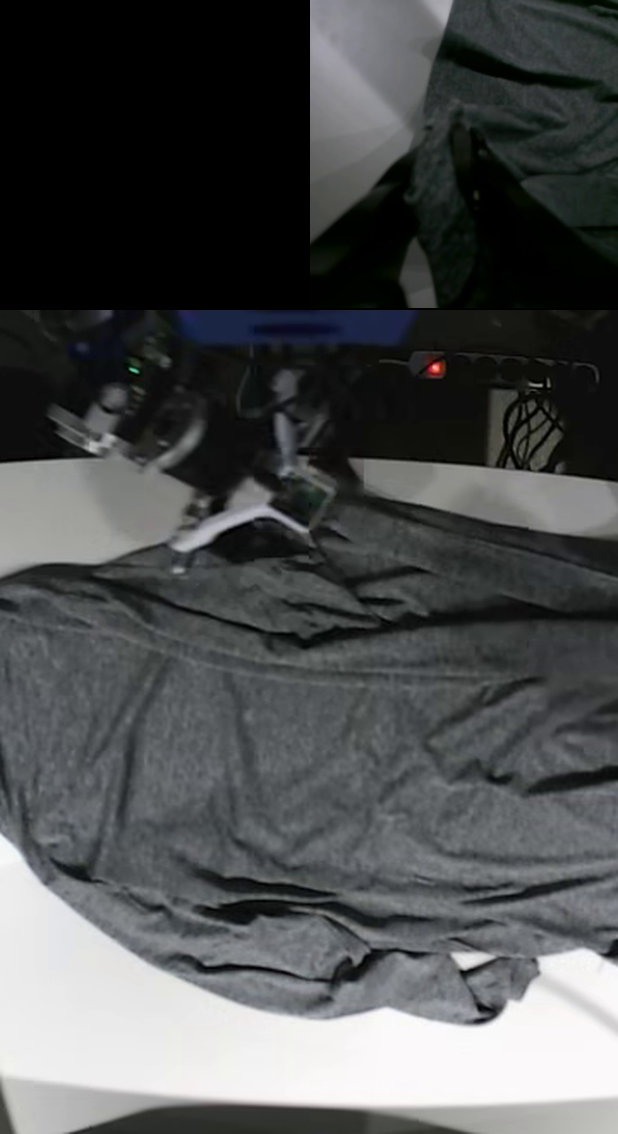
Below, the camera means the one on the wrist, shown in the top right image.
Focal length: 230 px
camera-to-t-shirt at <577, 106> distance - 10.4 in
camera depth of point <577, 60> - 10.8 in
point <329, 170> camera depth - 7.9 in
